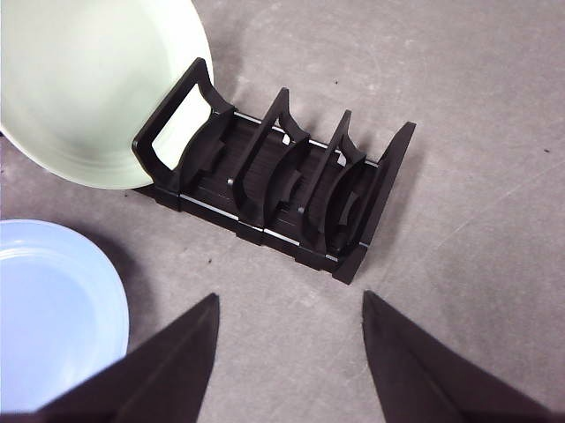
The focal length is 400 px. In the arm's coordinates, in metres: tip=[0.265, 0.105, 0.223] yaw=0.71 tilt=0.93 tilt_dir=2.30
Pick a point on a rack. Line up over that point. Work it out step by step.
Rack: at (295, 194)
Going straight down, the gripper lands at: (294, 395)
Gap right in the picture: about 0.000 m
Gap up in the picture: about 0.164 m
Picture right, in the arm's axes = (cos(yaw), sin(yaw)) = (cos(0.71), sin(0.71)) = (0.758, 0.652)
Picture up, in the arm's axes = (-sin(yaw), cos(yaw)) = (-0.652, 0.758)
Move = gap right * picture right + gap up * picture up = 0.000 * (0.758, 0.652) + 0.164 * (-0.652, 0.758) = (-0.107, 0.124) m
Goal = tip + move = (0.265, 0.105) + (-0.107, 0.124) = (0.158, 0.229) m
Distance to move = sqrt((-0.107)^2 + 0.124^2) = 0.164 m
Lined up already (within 0.02 m)? 0.164 >= 0.02, so no
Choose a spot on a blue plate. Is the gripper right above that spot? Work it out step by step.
Blue plate: at (64, 312)
Going straight down, the gripper lands at: (294, 395)
Gap right in the picture: about -0.179 m
Gap up in the picture: about 0.057 m
Picture right, in the arm's axes = (cos(yaw), sin(yaw)) = (cos(0.71), sin(0.71)) = (0.758, 0.652)
Picture up, in the arm's axes = (-sin(yaw), cos(yaw)) = (-0.652, 0.758)
Move = gap right * picture right + gap up * picture up = -0.179 * (0.758, 0.652) + 0.057 * (-0.652, 0.758) = (-0.173, -0.074) m
Goal = tip + move = (0.265, 0.105) + (-0.173, -0.074) = (0.092, 0.031) m
Distance to move = sqrt((-0.173)^2 + (-0.074)^2) = 0.188 m
Lined up (within 0.02 m)? 0.188 >= 0.02, so no
